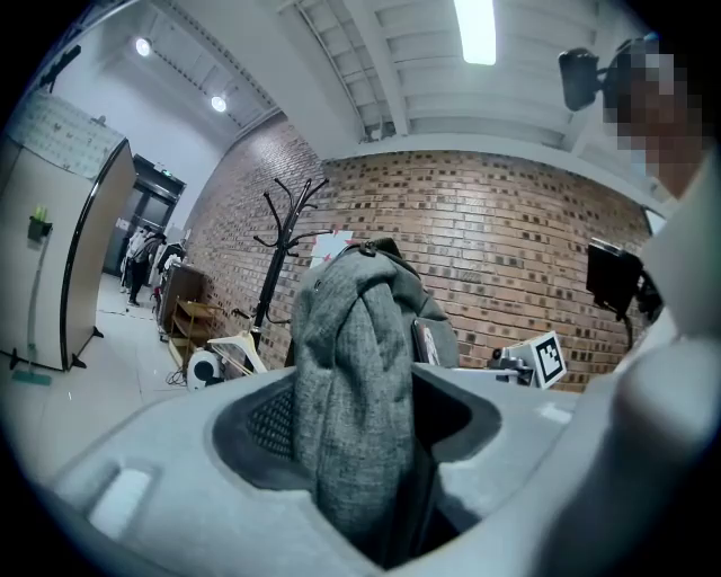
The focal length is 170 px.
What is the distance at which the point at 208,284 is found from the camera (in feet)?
5.899

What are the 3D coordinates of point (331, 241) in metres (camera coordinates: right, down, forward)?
(-0.212, -0.317, 1.168)

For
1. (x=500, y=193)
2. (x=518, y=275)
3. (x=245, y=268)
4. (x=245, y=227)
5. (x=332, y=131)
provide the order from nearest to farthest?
(x=518, y=275) < (x=500, y=193) < (x=332, y=131) < (x=245, y=268) < (x=245, y=227)

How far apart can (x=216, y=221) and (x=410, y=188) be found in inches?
115.89

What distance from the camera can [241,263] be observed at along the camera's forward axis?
1572mm

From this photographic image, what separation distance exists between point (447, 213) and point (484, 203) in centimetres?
25.3

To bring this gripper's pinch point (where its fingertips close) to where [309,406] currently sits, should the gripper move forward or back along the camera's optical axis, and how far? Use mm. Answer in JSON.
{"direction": "back", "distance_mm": 43}

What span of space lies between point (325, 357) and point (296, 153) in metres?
2.487

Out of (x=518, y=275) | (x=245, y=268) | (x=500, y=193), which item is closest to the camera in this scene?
(x=518, y=275)

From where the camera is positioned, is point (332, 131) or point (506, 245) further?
point (332, 131)

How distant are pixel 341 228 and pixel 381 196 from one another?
358mm

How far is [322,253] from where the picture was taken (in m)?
1.174

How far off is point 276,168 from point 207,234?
5.459 feet

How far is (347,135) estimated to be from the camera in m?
1.242

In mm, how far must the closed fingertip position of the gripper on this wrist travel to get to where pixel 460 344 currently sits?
838

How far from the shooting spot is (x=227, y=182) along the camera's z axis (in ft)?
8.351

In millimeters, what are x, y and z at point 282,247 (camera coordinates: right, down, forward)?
(-352, -174, 704)

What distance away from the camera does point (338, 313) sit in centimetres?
8.0

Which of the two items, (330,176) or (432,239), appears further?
(330,176)

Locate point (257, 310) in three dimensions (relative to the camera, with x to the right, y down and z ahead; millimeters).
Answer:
(-456, 105, 674)

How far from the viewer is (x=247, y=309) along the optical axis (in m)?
1.374

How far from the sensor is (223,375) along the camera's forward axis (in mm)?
1331

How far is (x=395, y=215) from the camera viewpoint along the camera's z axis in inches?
40.83

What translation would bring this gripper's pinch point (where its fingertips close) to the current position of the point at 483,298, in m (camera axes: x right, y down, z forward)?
(0.615, 0.005, 0.651)

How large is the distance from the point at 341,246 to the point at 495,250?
93.3 cm

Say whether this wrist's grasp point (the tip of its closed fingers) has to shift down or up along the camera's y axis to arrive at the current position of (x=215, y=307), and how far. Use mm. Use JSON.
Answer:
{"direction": "down", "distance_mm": 178}

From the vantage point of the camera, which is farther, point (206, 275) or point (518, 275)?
point (206, 275)
